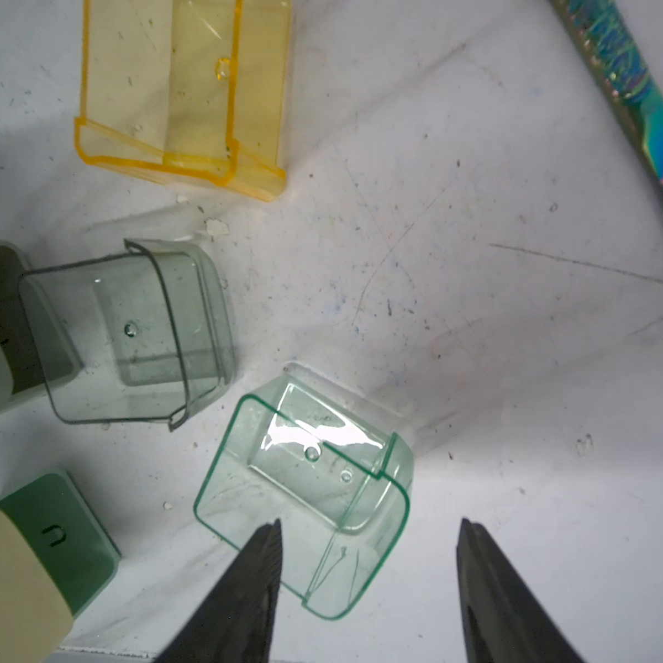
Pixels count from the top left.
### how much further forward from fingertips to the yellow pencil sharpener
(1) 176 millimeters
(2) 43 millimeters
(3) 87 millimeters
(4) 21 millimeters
3

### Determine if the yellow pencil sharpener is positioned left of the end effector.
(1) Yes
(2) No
1

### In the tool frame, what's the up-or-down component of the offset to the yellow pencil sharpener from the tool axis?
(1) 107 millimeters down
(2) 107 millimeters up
2

